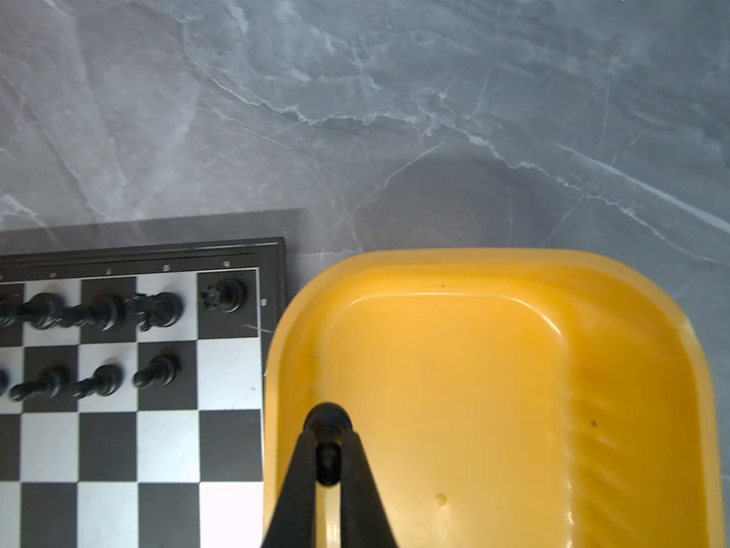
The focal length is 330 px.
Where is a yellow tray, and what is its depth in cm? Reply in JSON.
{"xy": [515, 372], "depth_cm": 18.3}
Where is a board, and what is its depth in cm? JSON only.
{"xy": [126, 477], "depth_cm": 18.4}
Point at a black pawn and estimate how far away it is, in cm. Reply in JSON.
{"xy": [162, 370], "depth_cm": 18.1}
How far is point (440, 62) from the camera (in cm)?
20.4
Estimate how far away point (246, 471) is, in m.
0.178
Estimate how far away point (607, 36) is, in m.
0.195
